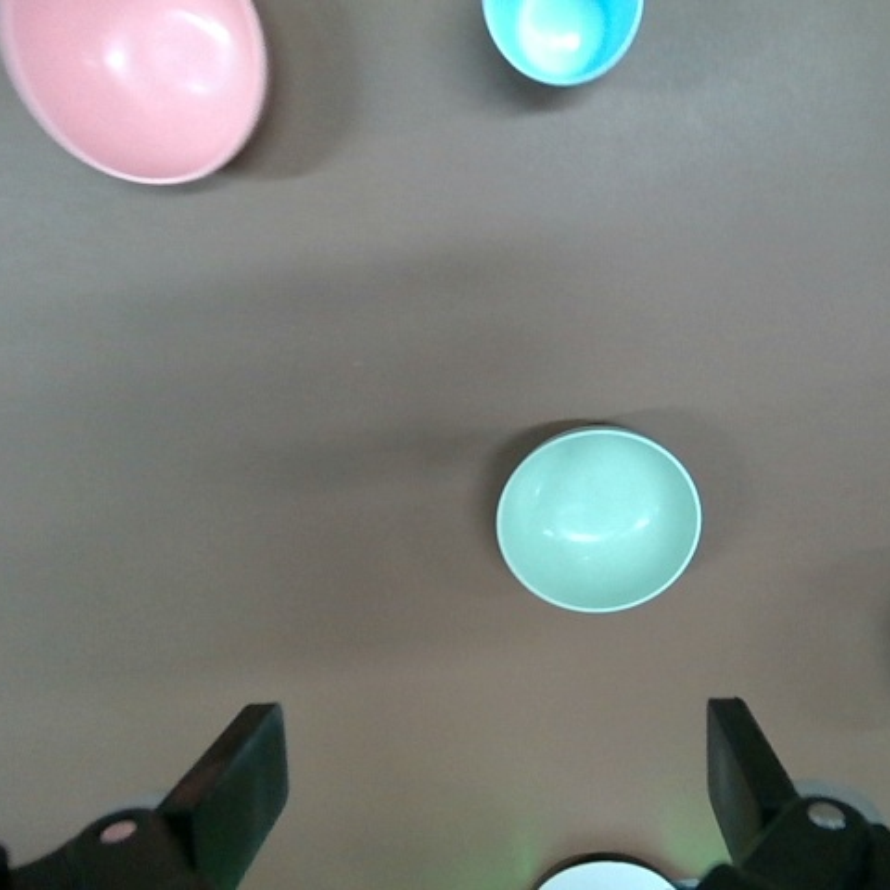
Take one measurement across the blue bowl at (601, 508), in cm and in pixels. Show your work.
Real span ≈ 13.8 cm
Edge pixels: (497, 519), (699, 519)
Apparent span = 699 - 497 = 202 px
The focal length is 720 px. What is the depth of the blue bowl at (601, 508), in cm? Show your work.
Depth = focal length · real span / apparent span = 720 · 13.8 / 202 = 49.2 cm
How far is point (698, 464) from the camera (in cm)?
51.7
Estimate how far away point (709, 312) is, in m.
0.477
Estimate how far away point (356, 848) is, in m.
0.652
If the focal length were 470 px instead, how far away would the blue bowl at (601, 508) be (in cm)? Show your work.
Depth = focal length · real span / apparent span = 470 · 13.8 / 202 = 32.1 cm
